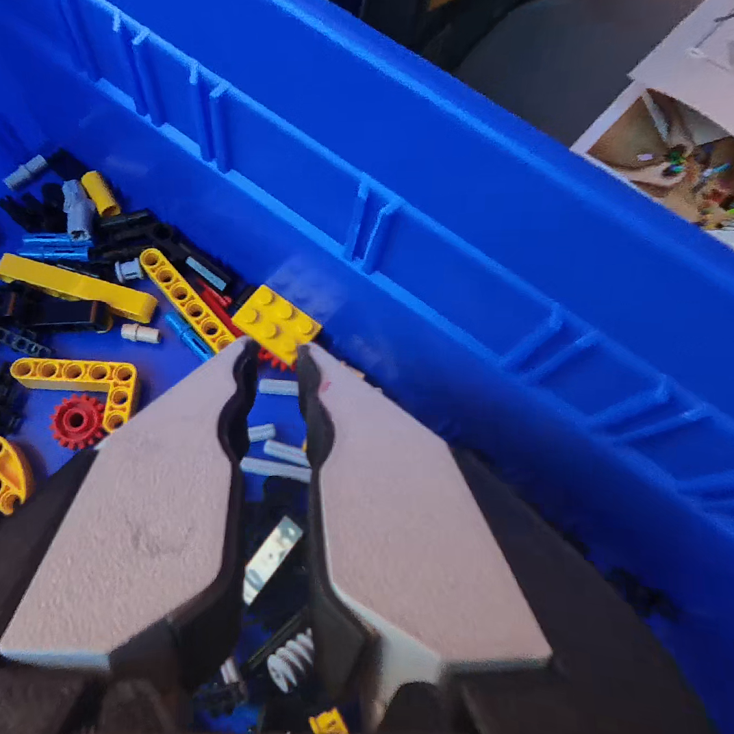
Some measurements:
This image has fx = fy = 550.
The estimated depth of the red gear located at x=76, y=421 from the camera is 16.0 centimeters.
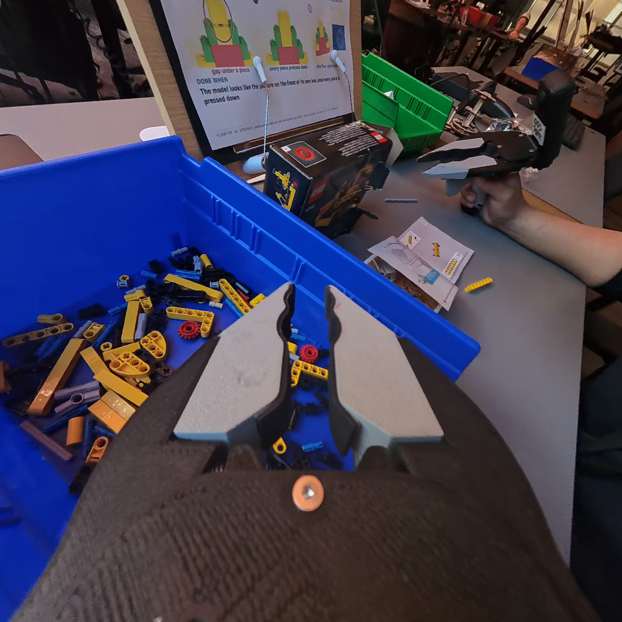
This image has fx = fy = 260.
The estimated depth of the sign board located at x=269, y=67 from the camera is 27.1 centimeters.
